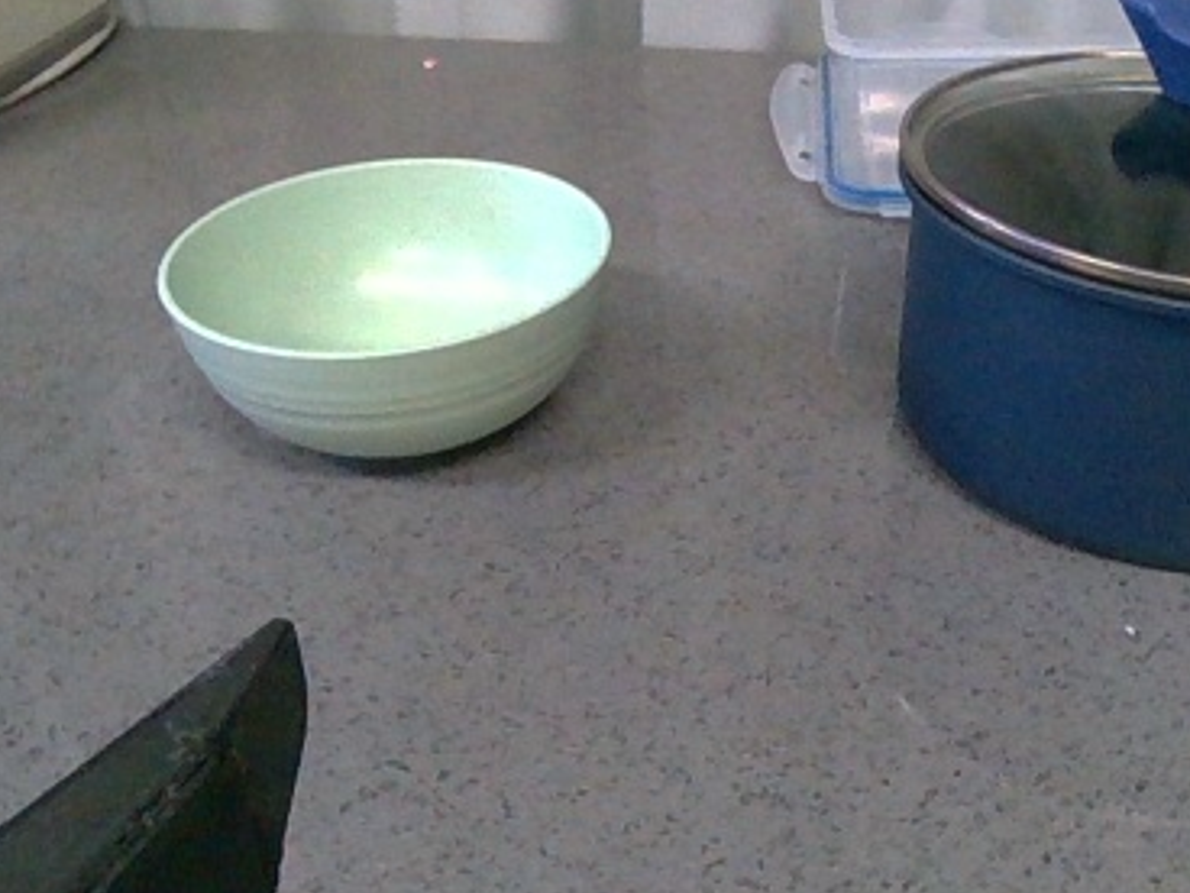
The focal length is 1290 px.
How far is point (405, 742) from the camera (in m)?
0.296
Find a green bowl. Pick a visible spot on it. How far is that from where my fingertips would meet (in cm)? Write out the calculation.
Where the fingertips would meet: pixel (804, 658), depth ~ 10.0 cm
Green bowl: pixel (389, 305), depth ~ 44.3 cm
Ahead = object depth - fingertip depth = 44.3 - 10.0 = 34.3 cm
Right of the fingertips ~ -11.6 cm
Down from the fingertips ~ -4.4 cm
Straight-line distance = sqrt(ahead**2 + right**2 + down**2) = sqrt(34.3**2 + (-11.6)**2 + (-4.4)**2) = 36.5 cm
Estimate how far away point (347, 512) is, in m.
0.371
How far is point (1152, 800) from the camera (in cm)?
28.0
